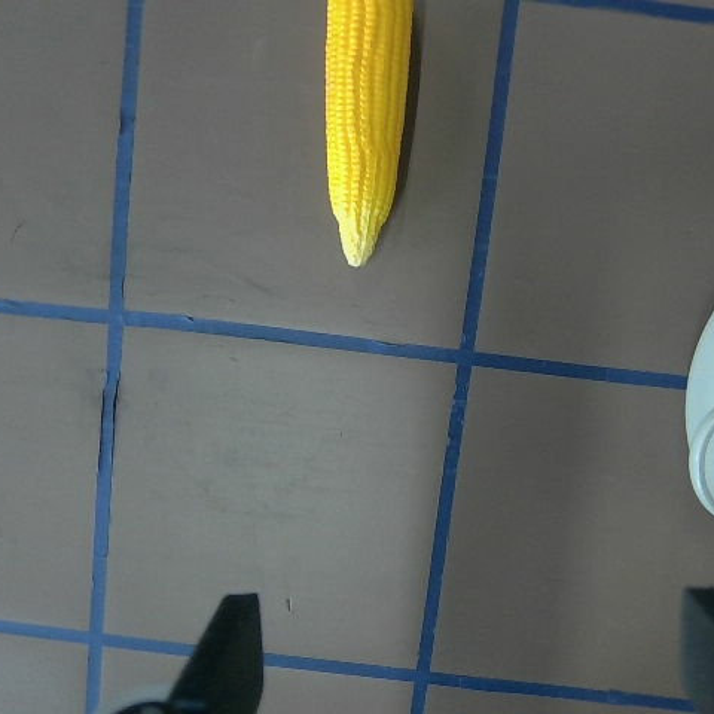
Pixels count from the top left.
Point to the corn. (Use absent if it's out of view.)

(366, 106)

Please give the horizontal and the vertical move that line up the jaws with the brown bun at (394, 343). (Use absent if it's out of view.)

absent

